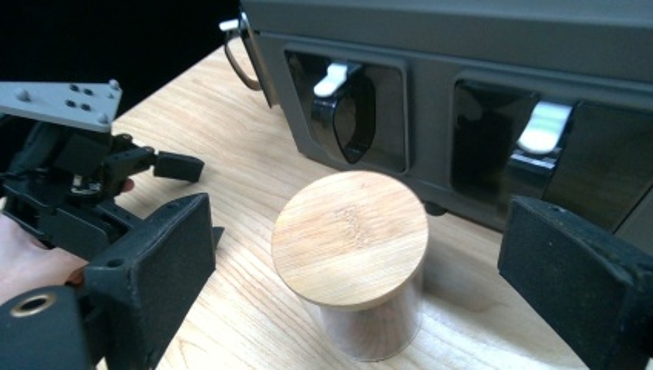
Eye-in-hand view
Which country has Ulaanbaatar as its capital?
Mongolia
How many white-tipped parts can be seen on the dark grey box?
Three
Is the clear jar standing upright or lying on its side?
Standing upright
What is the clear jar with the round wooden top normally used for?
It is used for storing things such as dry food.
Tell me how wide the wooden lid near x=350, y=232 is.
6.4 centimetres
